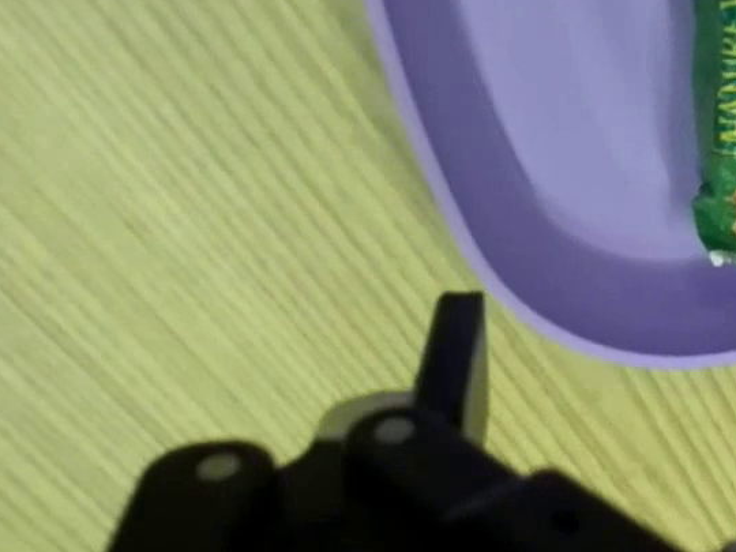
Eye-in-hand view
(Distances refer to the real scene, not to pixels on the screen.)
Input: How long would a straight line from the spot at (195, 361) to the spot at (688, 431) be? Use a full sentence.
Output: The estimated distance from the spot at (688, 431) to the spot at (195, 361) is 5.7 inches.
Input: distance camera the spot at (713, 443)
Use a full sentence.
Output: In camera coordinates, the spot at (713, 443) has a depth of 11.8 inches.
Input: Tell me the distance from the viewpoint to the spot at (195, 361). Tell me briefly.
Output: The depth of the spot at (195, 361) is 11.4 inches.
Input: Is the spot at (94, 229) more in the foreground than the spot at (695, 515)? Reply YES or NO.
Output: YES
